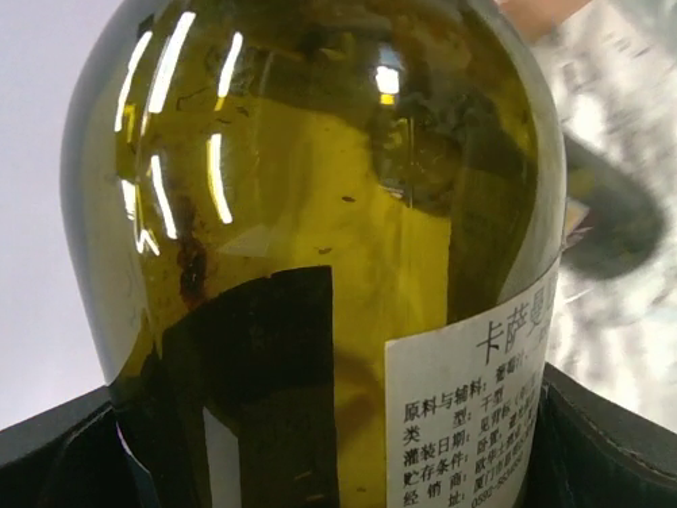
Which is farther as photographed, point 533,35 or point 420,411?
point 533,35

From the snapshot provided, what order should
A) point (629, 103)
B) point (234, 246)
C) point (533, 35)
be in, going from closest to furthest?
point (234, 246), point (629, 103), point (533, 35)

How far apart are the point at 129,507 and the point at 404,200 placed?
0.076 metres

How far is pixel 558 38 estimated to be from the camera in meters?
0.475

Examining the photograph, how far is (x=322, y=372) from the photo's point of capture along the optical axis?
6.6 cm

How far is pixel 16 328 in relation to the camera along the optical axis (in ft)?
1.934

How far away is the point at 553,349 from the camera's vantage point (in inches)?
15.83

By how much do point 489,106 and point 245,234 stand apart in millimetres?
33

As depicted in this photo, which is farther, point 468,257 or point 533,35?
point 533,35

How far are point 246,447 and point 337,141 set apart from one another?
38 mm

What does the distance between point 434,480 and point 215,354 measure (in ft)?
0.102

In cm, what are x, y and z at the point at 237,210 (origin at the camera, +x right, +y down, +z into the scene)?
(-1.1, -0.5, 6.5)

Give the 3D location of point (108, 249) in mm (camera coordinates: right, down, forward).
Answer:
(-28, 0, 73)

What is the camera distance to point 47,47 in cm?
65.9

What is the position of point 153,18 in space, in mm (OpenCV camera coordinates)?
(-22, -28, 72)

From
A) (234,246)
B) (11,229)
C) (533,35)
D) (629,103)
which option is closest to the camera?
(234,246)

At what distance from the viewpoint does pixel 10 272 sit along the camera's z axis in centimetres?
59.6

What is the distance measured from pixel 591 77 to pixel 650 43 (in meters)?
0.046

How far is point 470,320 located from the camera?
0.067 metres

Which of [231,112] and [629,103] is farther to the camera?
[629,103]

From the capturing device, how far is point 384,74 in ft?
0.216

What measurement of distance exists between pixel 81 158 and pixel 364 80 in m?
0.037

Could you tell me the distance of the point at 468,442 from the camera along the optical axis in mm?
71
